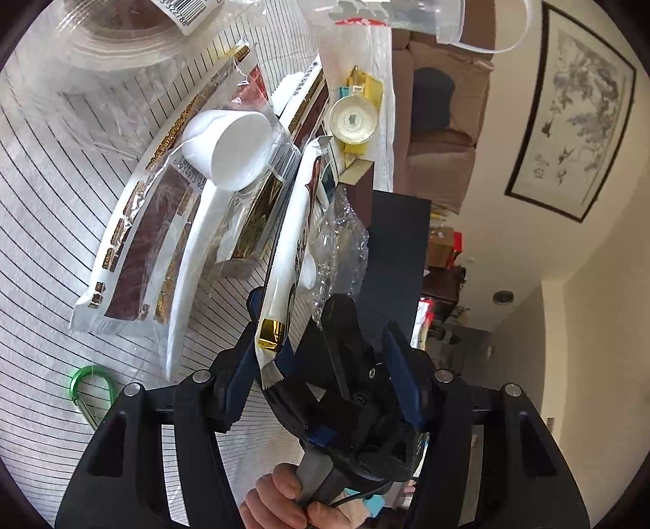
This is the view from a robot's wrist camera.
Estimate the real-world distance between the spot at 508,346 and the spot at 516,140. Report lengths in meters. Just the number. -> 2.72
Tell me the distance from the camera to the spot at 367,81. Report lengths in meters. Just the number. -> 0.20
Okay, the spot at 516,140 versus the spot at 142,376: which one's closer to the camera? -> spot at 142,376
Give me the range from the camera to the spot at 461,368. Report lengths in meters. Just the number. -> 3.24
